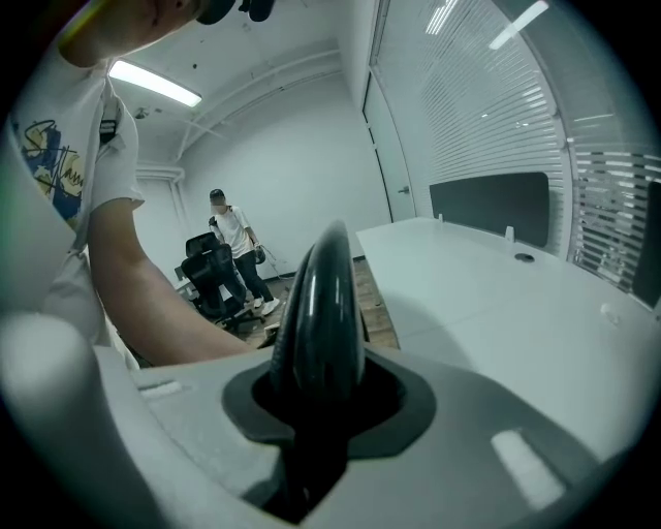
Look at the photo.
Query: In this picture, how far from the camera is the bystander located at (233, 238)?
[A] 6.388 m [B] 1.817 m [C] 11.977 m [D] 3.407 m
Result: B
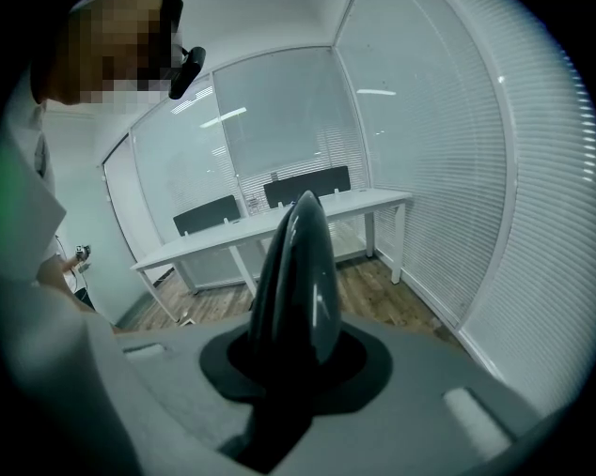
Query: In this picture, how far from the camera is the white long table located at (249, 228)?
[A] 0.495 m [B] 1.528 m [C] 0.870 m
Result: C
